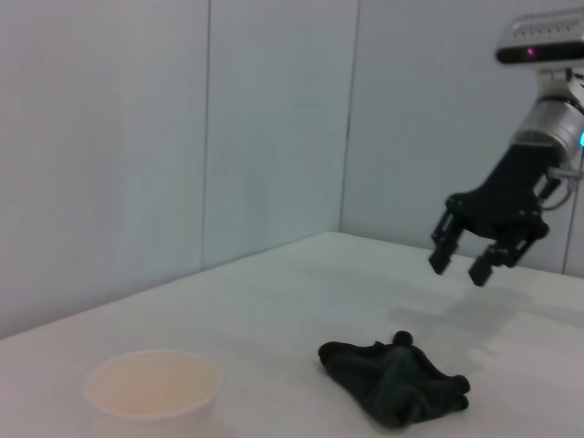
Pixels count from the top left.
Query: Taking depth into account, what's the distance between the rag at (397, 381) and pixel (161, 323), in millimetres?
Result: It's about 253 mm.
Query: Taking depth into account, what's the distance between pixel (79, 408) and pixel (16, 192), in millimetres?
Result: It's about 215 mm.
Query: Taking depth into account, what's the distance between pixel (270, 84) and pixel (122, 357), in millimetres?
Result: It's about 561 mm.
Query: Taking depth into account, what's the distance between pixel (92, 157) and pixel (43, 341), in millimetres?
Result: It's about 189 mm.
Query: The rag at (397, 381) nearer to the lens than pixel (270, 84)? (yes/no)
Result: yes
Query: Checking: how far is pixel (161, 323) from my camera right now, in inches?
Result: Estimated at 22.8 in.
